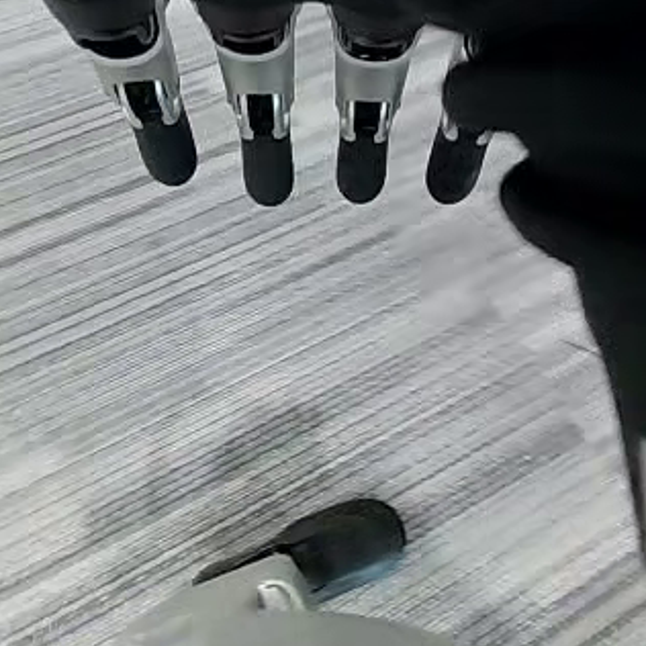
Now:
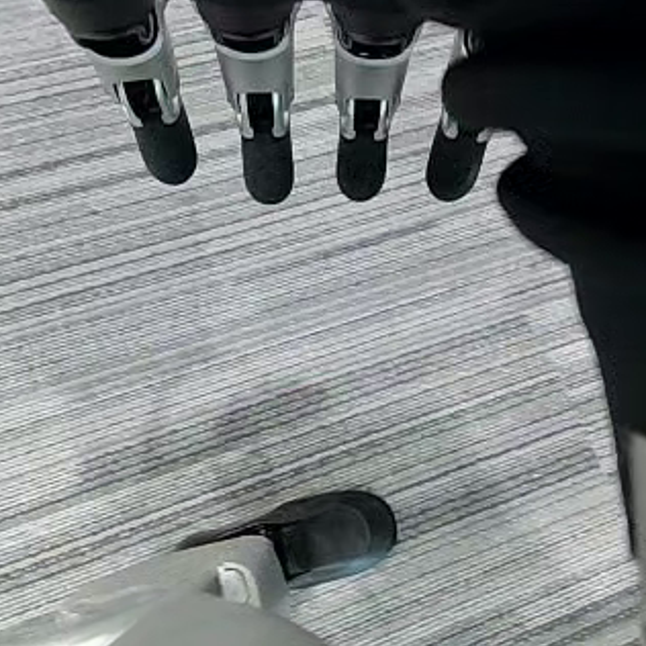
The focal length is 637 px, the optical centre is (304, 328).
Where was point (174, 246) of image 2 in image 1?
[149, 289]
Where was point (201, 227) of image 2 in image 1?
[172, 267]
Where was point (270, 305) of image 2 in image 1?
[250, 333]
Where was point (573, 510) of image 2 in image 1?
[568, 484]
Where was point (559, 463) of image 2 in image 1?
[548, 442]
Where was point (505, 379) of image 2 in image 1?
[486, 370]
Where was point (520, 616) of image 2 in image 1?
[533, 595]
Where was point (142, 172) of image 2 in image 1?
[106, 219]
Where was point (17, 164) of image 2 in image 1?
out of view
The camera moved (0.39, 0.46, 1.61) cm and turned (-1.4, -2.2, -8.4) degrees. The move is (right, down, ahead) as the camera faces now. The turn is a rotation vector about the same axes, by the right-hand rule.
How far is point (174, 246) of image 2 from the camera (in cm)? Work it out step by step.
Match in image 1: (149, 289)
Lens distortion: small
Corrected for the turn = (149, 289) rotated by (1.4, 2.2, 8.4) degrees = (183, 253)
Parallax in x = 183 - 174 = 9 px, too small to triangulate
Depth ≈ 58.5 cm
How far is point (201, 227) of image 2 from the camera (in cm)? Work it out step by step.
Match in image 1: (172, 267)
Lens distortion: small
Corrected for the turn = (172, 267) rotated by (1.4, 2.2, 8.4) degrees = (208, 235)
Parallax in y = 235 - 227 = 8 px, too small to triangulate
Depth ≈ 59.3 cm
